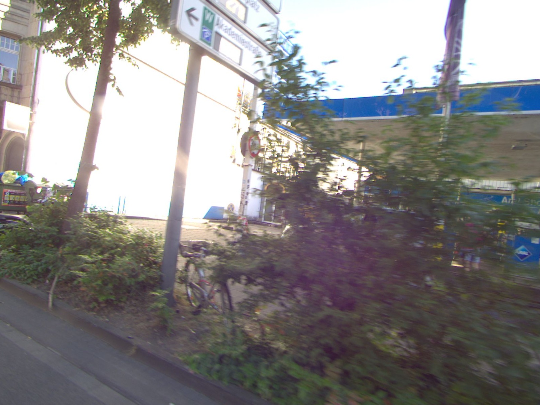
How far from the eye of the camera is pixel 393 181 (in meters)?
2.64

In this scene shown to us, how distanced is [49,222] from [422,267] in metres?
5.67

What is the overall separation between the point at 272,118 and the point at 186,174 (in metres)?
1.60

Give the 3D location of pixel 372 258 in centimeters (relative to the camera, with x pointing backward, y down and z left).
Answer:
(-283, 46, -87)

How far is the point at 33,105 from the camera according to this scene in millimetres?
13541

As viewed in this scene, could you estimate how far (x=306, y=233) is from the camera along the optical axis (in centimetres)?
318

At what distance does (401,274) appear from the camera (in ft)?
8.57

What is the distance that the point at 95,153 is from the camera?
5.36 metres

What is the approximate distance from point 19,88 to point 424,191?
1730cm

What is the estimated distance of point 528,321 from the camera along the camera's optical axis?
204 inches

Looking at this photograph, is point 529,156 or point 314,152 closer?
point 314,152

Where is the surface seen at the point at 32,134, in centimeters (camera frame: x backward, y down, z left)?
(-1341, -267, 964)

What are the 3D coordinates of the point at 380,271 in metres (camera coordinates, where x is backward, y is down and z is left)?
(-2.74, 0.54, -0.91)

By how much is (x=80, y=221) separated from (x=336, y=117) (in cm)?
405

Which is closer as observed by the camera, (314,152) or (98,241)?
(314,152)

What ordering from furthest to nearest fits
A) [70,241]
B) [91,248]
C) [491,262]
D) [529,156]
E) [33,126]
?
[33,126]
[529,156]
[91,248]
[70,241]
[491,262]

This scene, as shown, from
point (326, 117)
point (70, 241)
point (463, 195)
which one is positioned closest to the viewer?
point (326, 117)

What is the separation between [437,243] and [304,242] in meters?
0.97

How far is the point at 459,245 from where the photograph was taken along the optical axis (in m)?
2.32

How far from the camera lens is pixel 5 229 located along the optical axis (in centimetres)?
543

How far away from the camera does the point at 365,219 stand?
334cm

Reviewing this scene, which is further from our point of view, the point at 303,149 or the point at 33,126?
the point at 33,126

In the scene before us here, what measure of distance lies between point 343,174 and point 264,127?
0.83 m
